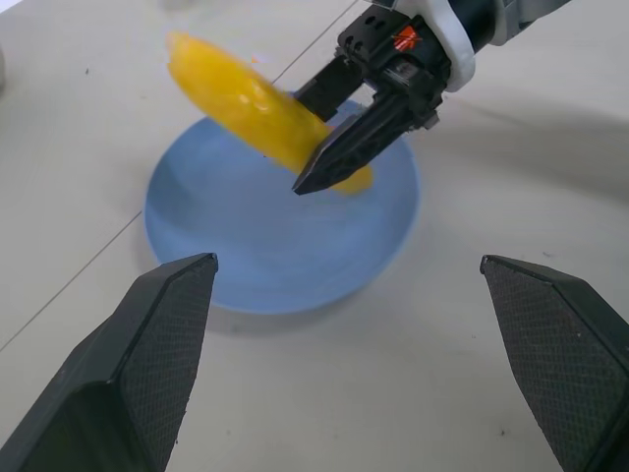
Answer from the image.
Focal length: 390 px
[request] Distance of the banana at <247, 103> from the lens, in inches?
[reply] approx. 7.5 in
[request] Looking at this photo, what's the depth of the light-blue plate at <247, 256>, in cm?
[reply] approx. 25.6 cm
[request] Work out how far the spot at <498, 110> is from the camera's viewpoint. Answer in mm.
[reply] approx. 309 mm
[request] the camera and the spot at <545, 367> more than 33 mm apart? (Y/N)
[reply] Y
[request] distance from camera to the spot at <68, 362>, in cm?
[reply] approx. 6.1 cm
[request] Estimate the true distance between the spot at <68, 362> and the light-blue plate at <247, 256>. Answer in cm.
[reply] approx. 19.5 cm
